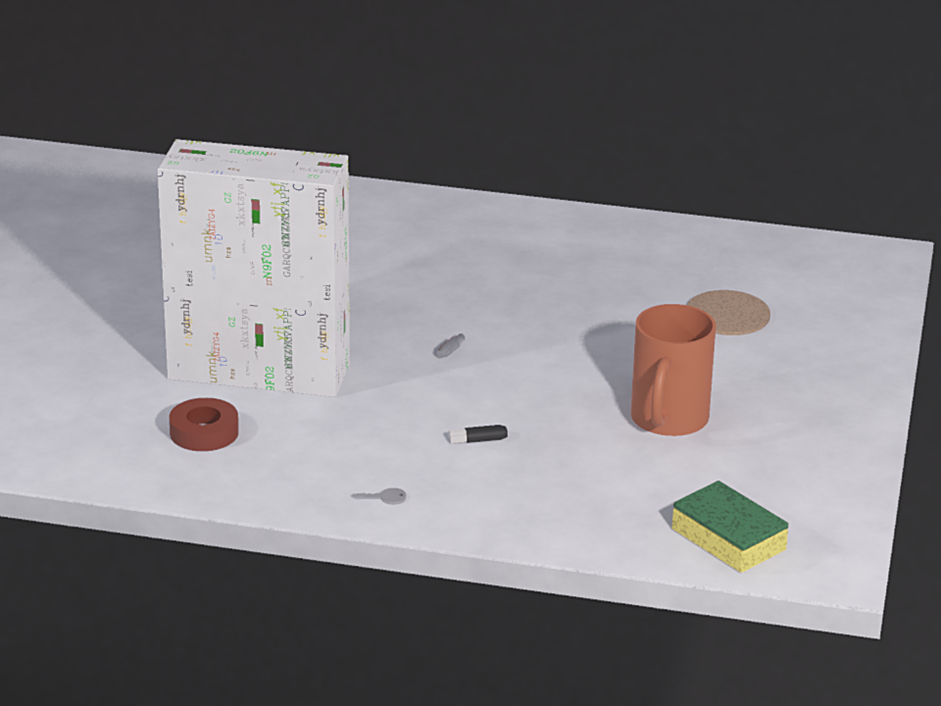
<question>Give me the depth of the box at pixel (x=255, y=267).
a. 17.72 m b. 4.79 m c. 9.21 m d. 2.49 m</question>
<answer>d</answer>
<question>I'm curious how wide the box at pixel (x=255, y=267) is.
a. 0.17 m b. 0.37 m c. 0.80 m</question>
<answer>a</answer>
<question>Give me the range from the camera to the mug.
a. 2.47 m b. 4.16 m</question>
<answer>a</answer>
<question>Teleop here, how wide is the mug so I can set the jaws?
a. 0.07 m b. 0.04 m c. 0.14 m</question>
<answer>a</answer>
<question>How much does the mug measure along its longest side?
a. 0.12 m b. 0.07 m</question>
<answer>a</answer>
<question>please estimate depth for the sponge at pixel (x=730, y=526)
a. 4.36 m b. 2.32 m</question>
<answer>b</answer>
<question>What's the z-distance of the plug at pixel (x=478, y=433) from the camera?
a. 2.48 m b. 1.38 m c. 4.46 m</question>
<answer>a</answer>
